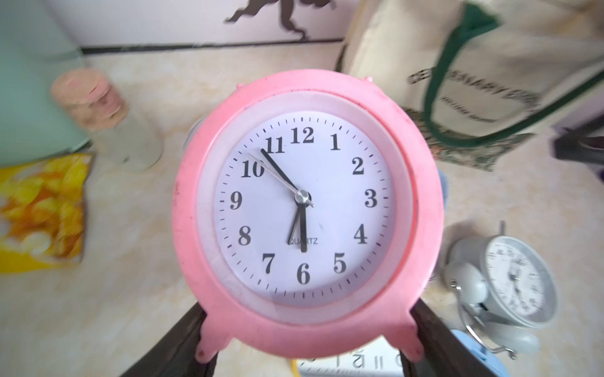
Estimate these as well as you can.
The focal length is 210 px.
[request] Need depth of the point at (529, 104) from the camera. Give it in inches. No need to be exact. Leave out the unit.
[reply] 10
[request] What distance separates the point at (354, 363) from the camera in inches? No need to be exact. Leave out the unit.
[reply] 9
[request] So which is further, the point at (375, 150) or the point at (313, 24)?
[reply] point at (313, 24)
